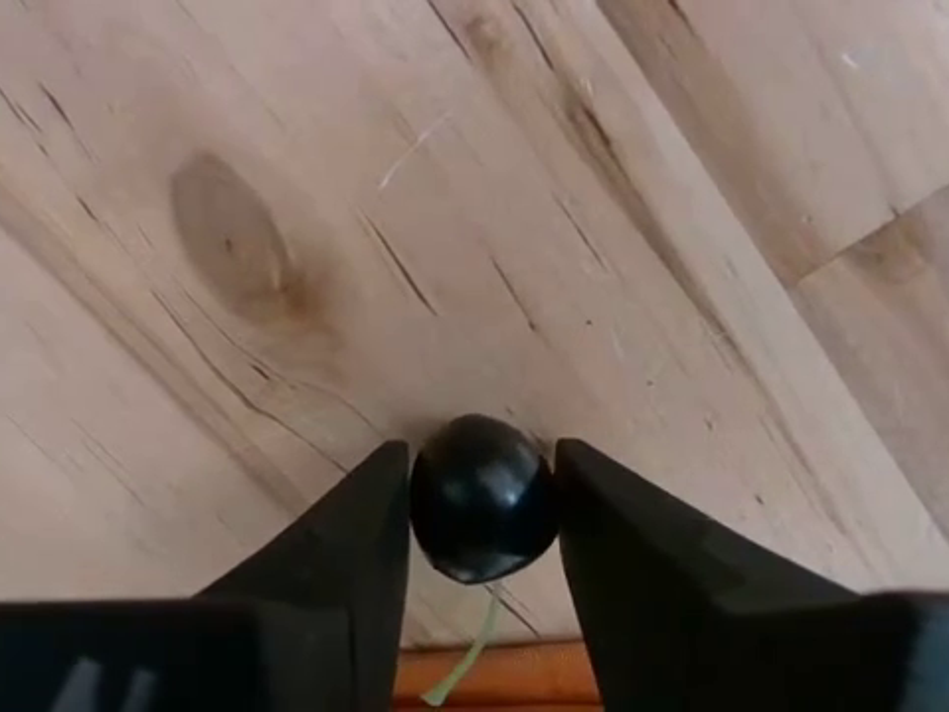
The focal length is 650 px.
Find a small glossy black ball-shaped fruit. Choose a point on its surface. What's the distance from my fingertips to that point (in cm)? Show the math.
Where the fingertips would meet: pixel (493, 467), depth ≈ 10.9 cm
Small glossy black ball-shaped fruit: pixel (481, 485), depth ≈ 9.5 cm
Ahead = object depth − fingertip depth = 9.5 − 10.9 = -1.4 cm
Right of the fingertips ≈ -0.3 cm
Down from the fingertips ≈ 0.0 cm
Straight-line distance = √(ahead² + right² + down²) = √((-1.4)² + (-0.3)² + 0.0²) = 1.4 cm
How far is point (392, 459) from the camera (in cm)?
9.7
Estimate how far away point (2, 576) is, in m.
0.137
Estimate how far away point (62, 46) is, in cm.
10.0
